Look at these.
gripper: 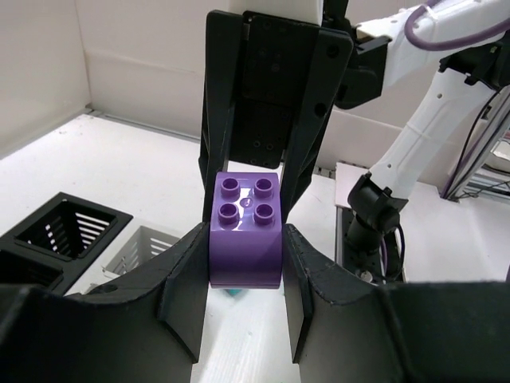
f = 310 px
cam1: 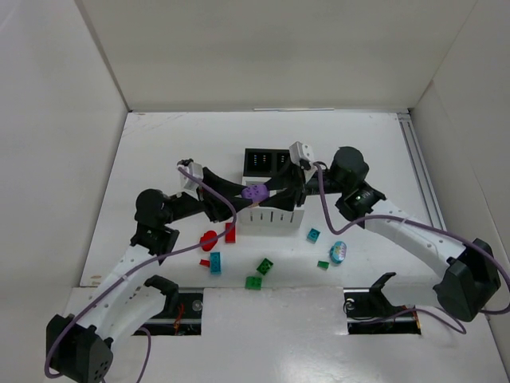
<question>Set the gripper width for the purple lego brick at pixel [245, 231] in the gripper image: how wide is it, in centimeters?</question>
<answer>roughly 3.1 cm</answer>
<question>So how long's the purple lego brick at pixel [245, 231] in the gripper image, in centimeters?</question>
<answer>Best guess, 5.5 cm.</answer>
